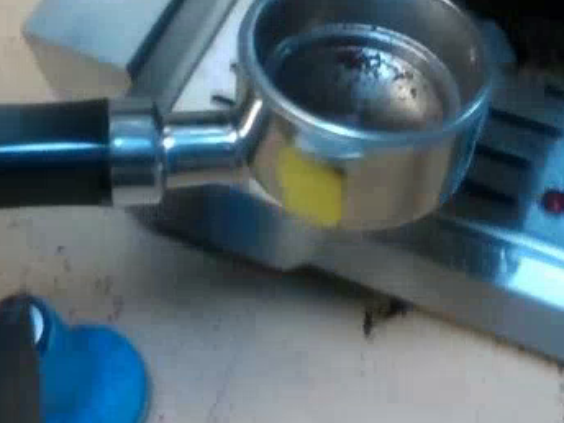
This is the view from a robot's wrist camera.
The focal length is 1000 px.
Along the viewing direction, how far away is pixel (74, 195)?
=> 248 millimetres
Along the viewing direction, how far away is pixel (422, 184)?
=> 231 millimetres
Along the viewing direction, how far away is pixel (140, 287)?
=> 393 millimetres
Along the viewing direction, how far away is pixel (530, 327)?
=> 336 millimetres
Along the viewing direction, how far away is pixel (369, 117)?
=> 251 millimetres
